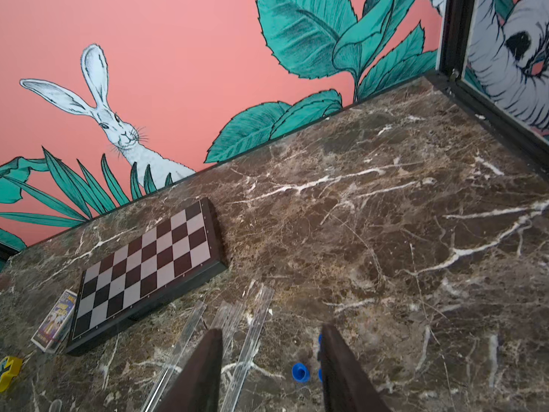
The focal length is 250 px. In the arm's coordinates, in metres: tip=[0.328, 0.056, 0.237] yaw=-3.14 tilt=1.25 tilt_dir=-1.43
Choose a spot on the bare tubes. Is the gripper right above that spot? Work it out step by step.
Bare tubes: at (250, 337)
Where the gripper would land: (355, 406)
Error right in the picture ≈ -0.118 m
Error up in the picture ≈ 0.068 m
Picture right, in the arm's axes = (cos(yaw), sin(yaw)) = (cos(-3.14), sin(-3.14)) = (-1.000, -0.002)
Picture up, in the arm's axes = (-sin(yaw), cos(yaw)) = (0.002, -1.000)
Move = error right * picture right + error up * picture up = -0.118 * (-1.000, -0.002) + 0.068 * (0.002, -1.000) = (0.118, -0.068) m
New position = tip + move = (0.328, 0.056) + (0.118, -0.068) = (0.446, -0.012) m
Distance to move = sqrt(0.118^2 + (-0.068)^2) = 0.136 m
Lined up (within 0.02 m)? 0.136 >= 0.02, so no
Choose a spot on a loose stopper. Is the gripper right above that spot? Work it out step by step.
Loose stopper: at (300, 372)
Where the gripper would land: (355, 406)
Error right in the picture ≈ -0.051 m
Error up in the picture ≈ 0.027 m
Picture right, in the arm's axes = (cos(yaw), sin(yaw)) = (cos(-3.14), sin(-3.14)) = (-1.000, -0.002)
Picture up, in the arm's axes = (-sin(yaw), cos(yaw)) = (0.002, -1.000)
Move = error right * picture right + error up * picture up = -0.051 * (-1.000, -0.002) + 0.027 * (0.002, -1.000) = (0.051, -0.027) m
New position = tip + move = (0.328, 0.056) + (0.051, -0.027) = (0.379, 0.029) m
Distance to move = sqrt(0.051^2 + (-0.027)^2) = 0.058 m
Lined up (within 0.02 m)? 0.058 >= 0.02, so no
